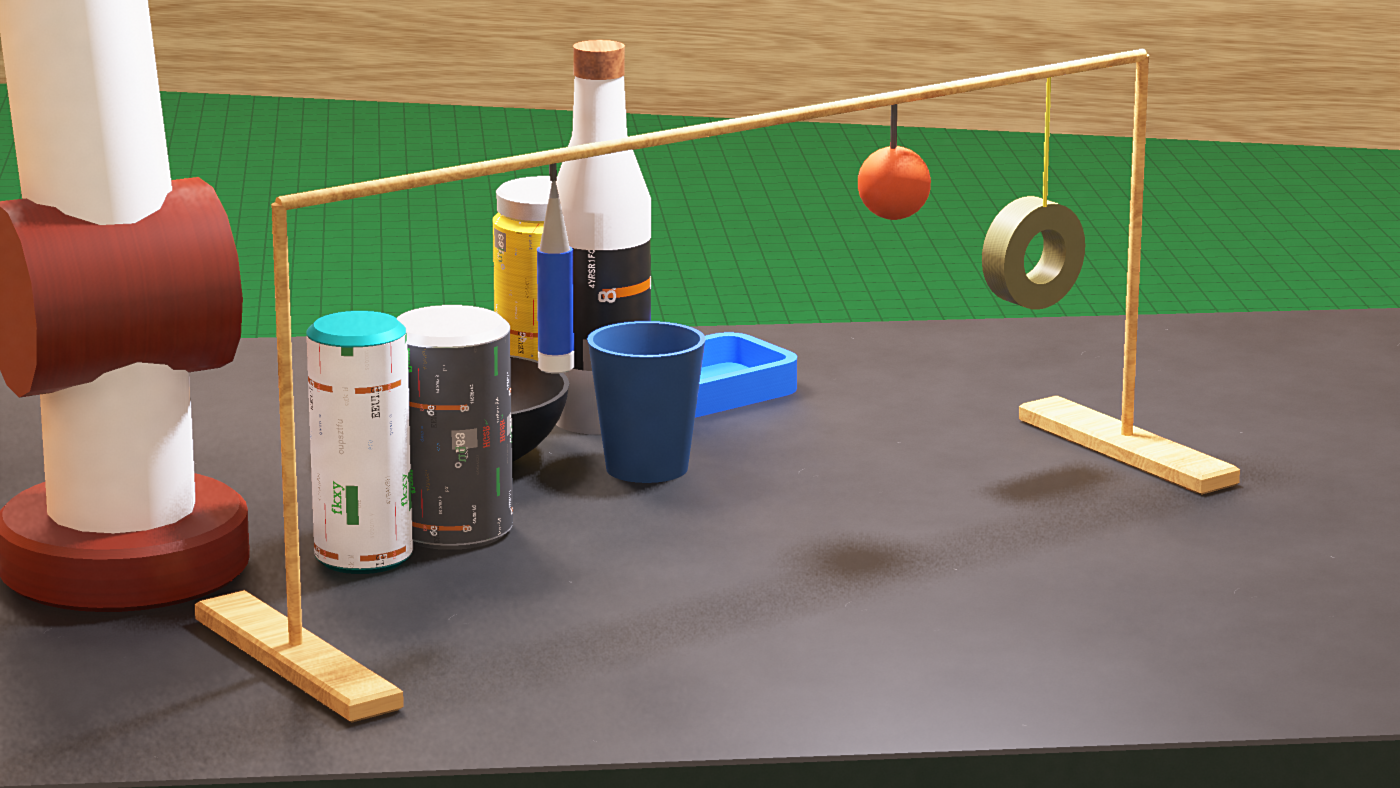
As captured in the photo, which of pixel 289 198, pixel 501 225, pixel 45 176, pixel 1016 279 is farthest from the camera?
pixel 501 225

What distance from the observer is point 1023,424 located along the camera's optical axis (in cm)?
210.9

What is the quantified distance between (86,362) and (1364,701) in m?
0.67

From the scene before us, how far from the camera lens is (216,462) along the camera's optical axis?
2.04 metres

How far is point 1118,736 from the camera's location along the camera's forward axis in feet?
5.49

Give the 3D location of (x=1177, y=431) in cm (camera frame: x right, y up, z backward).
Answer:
(28.7, -2.3, -209.7)

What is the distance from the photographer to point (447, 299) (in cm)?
470.3

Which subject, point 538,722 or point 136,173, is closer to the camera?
point 538,722

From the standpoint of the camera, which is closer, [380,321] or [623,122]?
[380,321]

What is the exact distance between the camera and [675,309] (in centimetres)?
466.1

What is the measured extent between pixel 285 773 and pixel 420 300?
121.58 inches

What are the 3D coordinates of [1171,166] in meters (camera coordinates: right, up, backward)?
(0.727, 0.351, -5.377)

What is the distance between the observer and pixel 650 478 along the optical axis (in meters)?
2.01

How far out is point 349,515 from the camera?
6.094 feet

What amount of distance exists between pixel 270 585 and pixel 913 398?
1.571 ft

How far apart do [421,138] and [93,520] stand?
3736mm

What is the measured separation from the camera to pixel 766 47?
5618mm

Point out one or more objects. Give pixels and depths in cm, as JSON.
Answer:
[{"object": "bottle", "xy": [602, 223], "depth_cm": 204.8}, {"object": "cup", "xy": [646, 397], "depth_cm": 198.6}]
